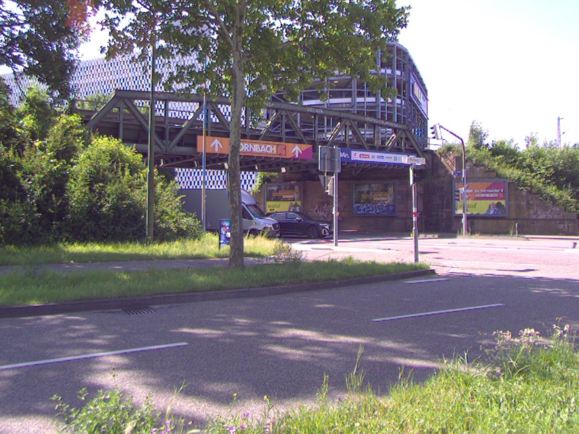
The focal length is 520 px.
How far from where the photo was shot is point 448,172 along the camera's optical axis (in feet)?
143

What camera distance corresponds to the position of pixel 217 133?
3294 cm

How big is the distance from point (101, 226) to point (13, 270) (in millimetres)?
9483

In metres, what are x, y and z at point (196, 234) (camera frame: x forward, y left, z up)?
(23.57, 4.29, -0.75)

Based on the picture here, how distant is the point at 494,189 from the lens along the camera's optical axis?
138 feet

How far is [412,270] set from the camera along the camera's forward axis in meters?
14.3

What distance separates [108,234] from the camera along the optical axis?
65.9ft

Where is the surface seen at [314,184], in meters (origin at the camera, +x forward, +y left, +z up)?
(47.30, -2.14, 2.85)

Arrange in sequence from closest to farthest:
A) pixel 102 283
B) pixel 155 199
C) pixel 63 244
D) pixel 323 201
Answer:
pixel 102 283 → pixel 63 244 → pixel 155 199 → pixel 323 201

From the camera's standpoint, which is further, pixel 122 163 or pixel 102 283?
pixel 122 163

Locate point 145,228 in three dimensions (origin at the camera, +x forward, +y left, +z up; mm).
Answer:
(19955, 5698, -433)

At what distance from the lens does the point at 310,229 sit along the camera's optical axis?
1272 inches

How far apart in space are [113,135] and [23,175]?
5586mm

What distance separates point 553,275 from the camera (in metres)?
13.6

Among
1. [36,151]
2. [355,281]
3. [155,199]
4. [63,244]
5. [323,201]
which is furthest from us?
[323,201]

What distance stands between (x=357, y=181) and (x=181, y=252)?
30626 mm

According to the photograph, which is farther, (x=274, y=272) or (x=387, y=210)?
(x=387, y=210)

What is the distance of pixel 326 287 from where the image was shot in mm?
11118

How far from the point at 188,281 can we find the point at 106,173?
13.8 metres

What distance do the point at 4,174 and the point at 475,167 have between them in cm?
3480

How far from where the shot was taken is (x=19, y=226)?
18.2 m

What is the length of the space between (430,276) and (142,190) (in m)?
12.8
